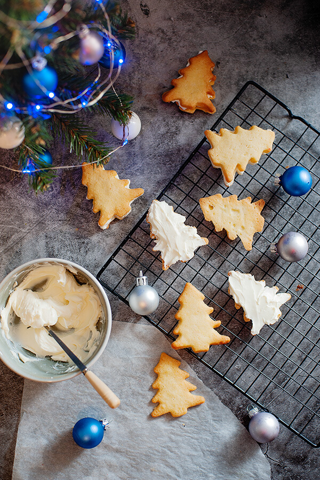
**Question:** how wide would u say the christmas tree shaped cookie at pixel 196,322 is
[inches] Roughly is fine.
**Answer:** The christmas tree shaped cookie at pixel 196,322: about 2 in.

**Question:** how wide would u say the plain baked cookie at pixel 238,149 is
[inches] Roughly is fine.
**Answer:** The plain baked cookie at pixel 238,149: about 2 in.

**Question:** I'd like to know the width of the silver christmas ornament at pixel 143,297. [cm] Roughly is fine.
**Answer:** My estimate is 3 cm.

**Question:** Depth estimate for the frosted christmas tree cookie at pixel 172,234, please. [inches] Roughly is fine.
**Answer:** About 24 in from the camera.

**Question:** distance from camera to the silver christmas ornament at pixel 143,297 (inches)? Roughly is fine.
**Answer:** 23 in from the camera.

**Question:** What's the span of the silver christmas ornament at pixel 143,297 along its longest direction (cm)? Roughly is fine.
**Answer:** It's 5 cm long.

